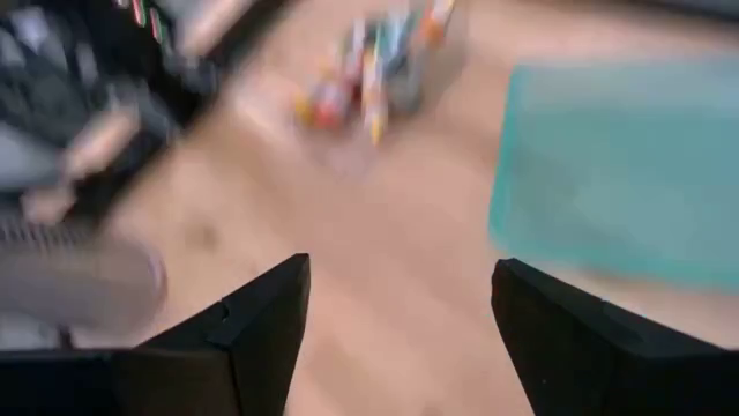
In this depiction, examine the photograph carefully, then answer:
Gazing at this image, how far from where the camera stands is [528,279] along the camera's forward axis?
8.5 cm

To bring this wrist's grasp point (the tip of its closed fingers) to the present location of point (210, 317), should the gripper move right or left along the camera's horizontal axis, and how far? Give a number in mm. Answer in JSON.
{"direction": "left", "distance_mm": 39}

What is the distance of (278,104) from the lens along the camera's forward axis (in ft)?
1.83

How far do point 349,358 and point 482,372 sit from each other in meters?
0.13

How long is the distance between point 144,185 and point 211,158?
124mm

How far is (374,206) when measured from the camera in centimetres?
43.5

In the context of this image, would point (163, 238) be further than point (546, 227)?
Yes

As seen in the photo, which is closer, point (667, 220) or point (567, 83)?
point (667, 220)

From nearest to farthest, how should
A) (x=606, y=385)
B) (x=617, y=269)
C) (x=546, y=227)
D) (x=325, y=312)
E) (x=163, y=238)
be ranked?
(x=606, y=385)
(x=617, y=269)
(x=546, y=227)
(x=325, y=312)
(x=163, y=238)

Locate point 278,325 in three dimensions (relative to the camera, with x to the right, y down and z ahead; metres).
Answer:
(-0.019, 0.026, 0.080)

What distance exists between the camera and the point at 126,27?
1.570 feet

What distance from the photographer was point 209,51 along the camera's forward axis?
0.65 meters

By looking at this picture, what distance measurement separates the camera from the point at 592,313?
0.225 feet

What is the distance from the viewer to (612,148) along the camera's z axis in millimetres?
374

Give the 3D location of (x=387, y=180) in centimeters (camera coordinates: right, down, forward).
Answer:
(2.3, -2.9, 44.4)

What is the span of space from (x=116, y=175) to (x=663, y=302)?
68.8cm

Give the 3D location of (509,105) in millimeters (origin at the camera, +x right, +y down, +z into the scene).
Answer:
(164, -114, 431)

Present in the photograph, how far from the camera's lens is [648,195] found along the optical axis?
34.6cm

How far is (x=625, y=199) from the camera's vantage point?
35.2 centimetres

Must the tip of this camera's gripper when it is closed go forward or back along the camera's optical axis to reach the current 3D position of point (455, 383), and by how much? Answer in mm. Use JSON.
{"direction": "forward", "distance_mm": 225}

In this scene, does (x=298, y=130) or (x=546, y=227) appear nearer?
(x=546, y=227)

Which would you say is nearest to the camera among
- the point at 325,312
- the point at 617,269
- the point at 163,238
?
the point at 617,269

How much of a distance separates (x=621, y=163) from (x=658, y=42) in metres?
0.16

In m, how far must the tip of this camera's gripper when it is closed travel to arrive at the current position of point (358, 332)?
0.29

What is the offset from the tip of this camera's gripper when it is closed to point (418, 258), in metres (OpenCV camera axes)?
(0.043, 0.037, 0.283)

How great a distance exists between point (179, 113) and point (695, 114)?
0.65 meters

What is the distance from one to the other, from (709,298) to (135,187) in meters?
0.71
